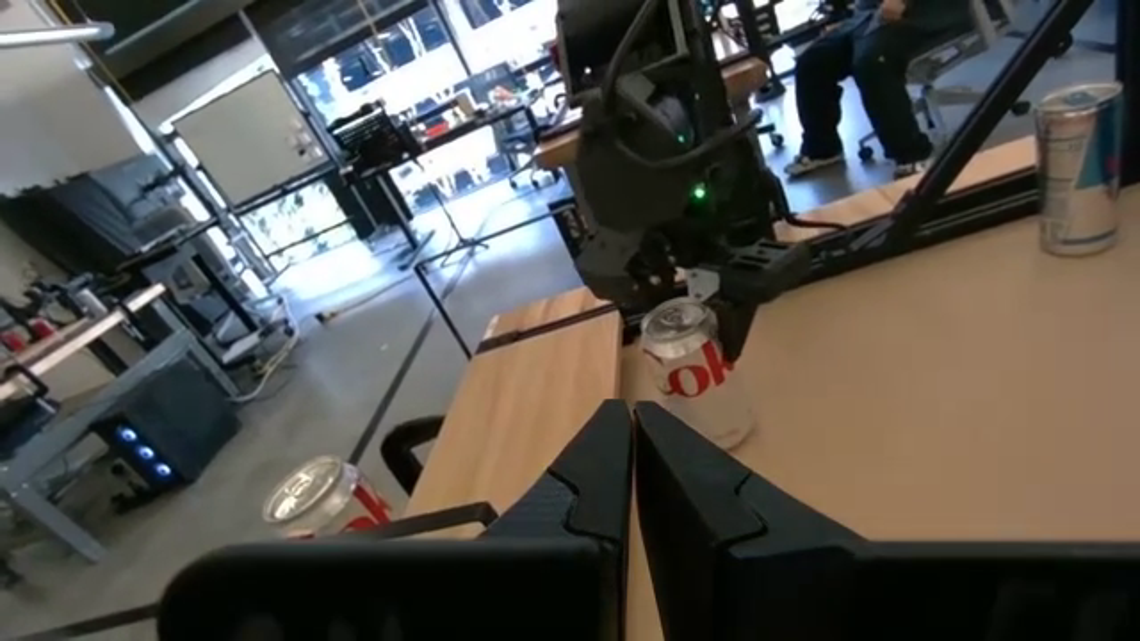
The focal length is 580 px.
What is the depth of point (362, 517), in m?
0.363
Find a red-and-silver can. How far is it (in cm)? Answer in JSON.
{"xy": [699, 383], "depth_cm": 44.4}
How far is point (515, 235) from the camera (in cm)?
374.7
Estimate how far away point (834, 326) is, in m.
0.562
